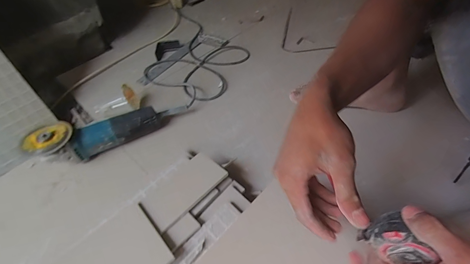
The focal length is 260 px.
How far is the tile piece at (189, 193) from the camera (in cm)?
46.5
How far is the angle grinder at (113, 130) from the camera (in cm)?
60.6
